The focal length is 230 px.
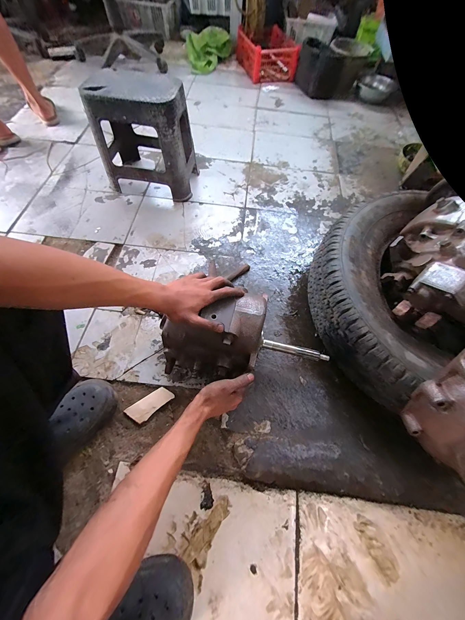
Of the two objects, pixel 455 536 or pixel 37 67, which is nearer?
pixel 455 536

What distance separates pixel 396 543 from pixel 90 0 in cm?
273.1

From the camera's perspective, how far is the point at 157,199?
0.879 metres

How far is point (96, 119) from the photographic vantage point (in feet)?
2.233

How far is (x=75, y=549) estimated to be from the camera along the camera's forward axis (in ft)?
0.876

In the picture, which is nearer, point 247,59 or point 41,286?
point 41,286

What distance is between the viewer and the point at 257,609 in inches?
16.63

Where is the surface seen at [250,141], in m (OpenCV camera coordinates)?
(0.084, -0.803, 1.096)

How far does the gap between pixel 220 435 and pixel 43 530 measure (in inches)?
12.65

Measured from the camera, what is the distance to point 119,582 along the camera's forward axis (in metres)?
0.254

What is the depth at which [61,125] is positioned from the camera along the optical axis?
43.30 inches

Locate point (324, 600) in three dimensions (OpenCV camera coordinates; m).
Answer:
(0.174, 0.546, 0.432)

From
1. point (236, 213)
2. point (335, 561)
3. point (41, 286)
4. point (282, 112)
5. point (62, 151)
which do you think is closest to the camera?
point (41, 286)

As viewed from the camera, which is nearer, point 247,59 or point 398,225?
point 398,225

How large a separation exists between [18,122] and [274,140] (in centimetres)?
123.6

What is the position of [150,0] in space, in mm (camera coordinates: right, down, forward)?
(-522, -1980, 1469)

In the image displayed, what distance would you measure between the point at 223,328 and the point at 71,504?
49.4cm

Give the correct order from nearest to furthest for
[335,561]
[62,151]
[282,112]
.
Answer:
[335,561] < [62,151] < [282,112]

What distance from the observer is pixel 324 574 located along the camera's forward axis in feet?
1.470

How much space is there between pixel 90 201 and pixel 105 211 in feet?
0.282

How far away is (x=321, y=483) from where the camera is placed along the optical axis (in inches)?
19.73

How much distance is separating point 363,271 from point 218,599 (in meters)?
0.737

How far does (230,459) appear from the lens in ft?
1.696
